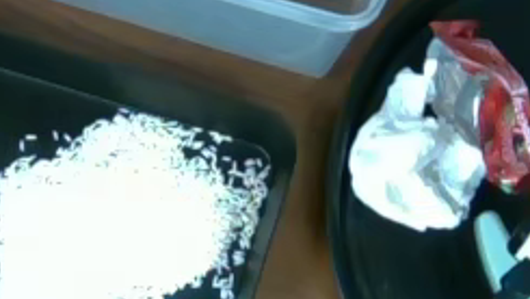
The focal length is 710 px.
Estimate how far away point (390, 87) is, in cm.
41.6
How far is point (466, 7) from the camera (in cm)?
44.9
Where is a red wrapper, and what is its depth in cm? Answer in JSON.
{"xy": [507, 126], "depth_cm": 39.5}
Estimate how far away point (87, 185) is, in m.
0.437
